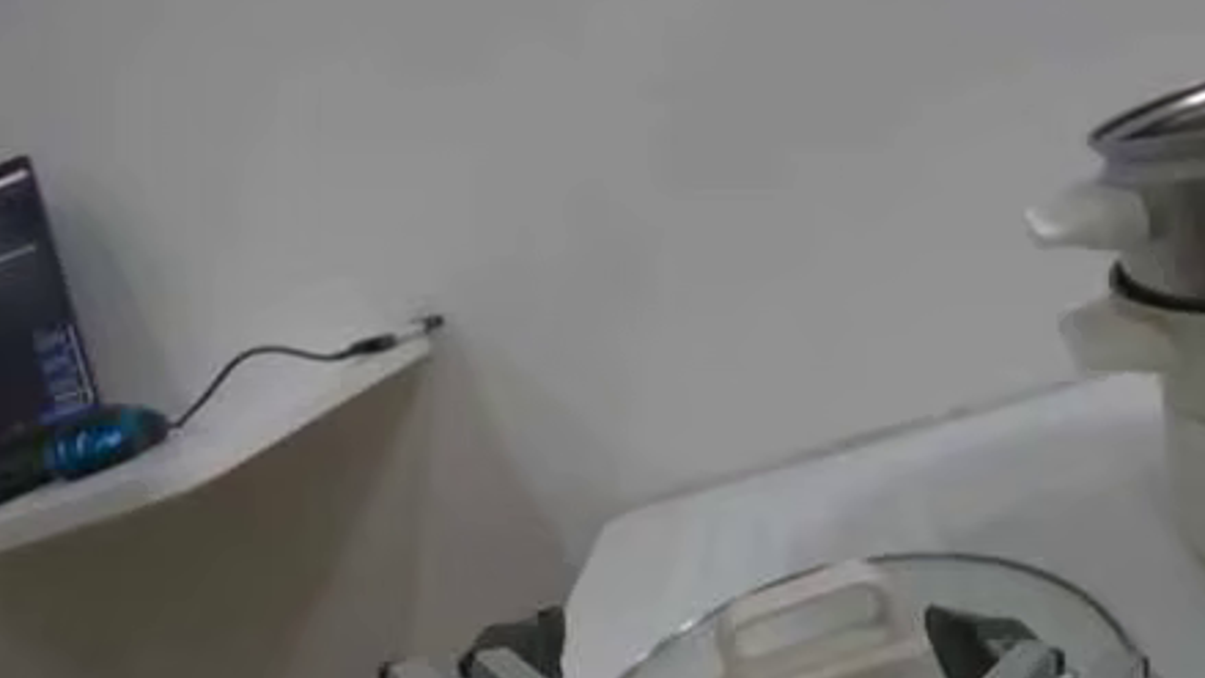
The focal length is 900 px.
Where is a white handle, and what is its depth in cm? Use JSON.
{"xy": [1091, 218], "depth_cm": 39.9}
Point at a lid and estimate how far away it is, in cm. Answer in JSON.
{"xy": [816, 640], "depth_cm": 44.7}
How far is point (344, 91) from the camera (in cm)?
74.2
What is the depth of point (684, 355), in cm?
77.8
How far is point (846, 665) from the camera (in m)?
0.430
